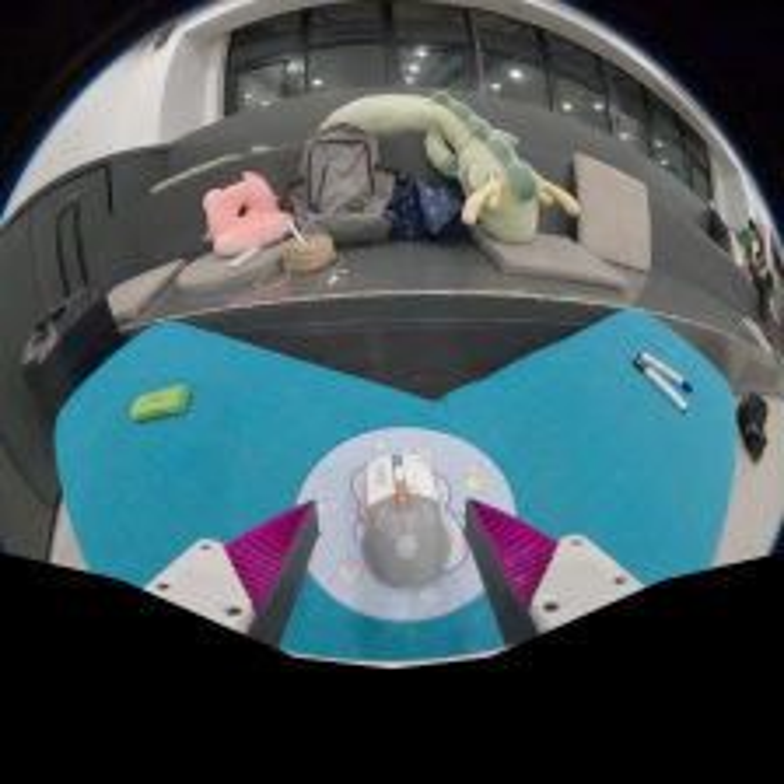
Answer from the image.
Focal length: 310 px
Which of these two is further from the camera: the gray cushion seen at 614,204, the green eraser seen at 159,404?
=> gray cushion
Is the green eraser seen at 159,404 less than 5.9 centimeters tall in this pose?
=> Yep
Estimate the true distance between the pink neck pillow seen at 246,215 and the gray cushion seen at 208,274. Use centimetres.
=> 33.7
